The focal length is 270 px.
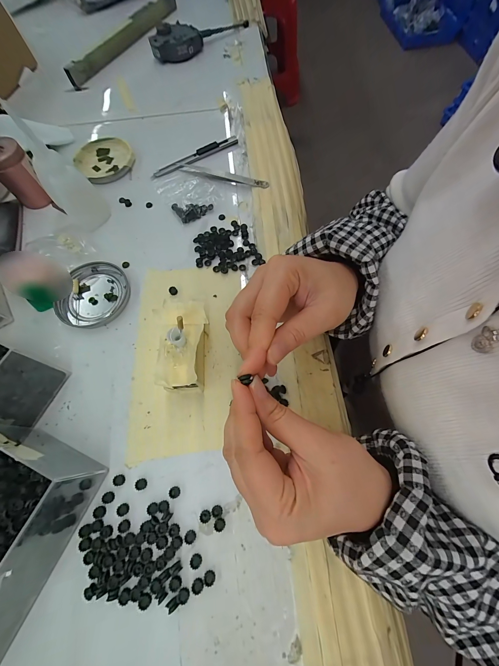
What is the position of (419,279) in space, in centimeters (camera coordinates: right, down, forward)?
(12.5, -3.9, 19.7)

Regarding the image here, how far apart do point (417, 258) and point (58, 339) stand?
0.344 m

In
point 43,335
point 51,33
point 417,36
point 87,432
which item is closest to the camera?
point 87,432

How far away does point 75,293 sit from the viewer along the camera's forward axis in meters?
0.299

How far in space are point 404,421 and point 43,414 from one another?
12.44 inches

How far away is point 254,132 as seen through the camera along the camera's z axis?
383 millimetres

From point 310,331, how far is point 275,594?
19.8 cm

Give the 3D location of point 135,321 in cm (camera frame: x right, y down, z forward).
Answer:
(-12.2, -1.3, 28.7)

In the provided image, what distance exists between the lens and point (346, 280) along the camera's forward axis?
211 mm

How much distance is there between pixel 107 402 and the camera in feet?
0.842

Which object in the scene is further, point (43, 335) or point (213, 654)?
point (43, 335)

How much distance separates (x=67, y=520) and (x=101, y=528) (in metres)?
0.030

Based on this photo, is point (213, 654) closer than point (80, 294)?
Yes

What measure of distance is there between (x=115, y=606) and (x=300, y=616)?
5.29 inches

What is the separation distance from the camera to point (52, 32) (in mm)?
565

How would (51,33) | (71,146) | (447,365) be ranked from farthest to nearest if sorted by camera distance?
(51,33) → (71,146) → (447,365)

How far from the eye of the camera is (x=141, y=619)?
0.192 meters

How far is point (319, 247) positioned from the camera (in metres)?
0.227

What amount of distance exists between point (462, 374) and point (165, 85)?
0.672 metres

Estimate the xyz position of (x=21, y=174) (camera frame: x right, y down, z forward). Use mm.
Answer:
(-270, -188, 317)

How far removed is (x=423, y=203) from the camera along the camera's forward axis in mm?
218

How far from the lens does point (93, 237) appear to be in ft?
1.064

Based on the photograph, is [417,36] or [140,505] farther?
[417,36]
